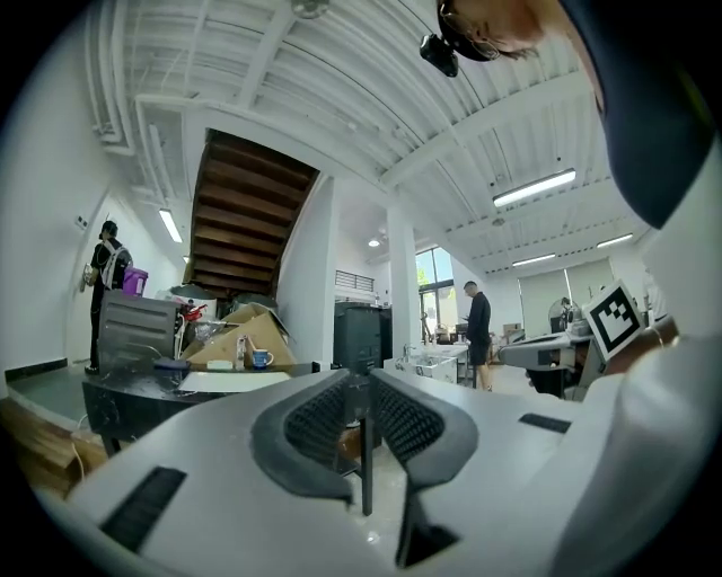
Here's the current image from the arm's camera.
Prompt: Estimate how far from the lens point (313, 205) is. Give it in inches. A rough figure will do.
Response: Looks like 78 in.

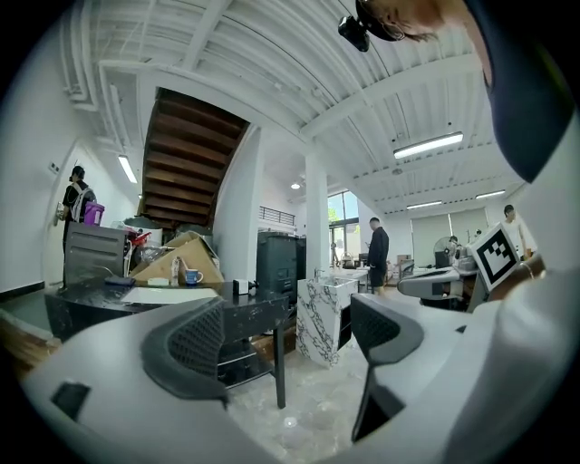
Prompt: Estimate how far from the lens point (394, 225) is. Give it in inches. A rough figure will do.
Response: Looks like 200 in.

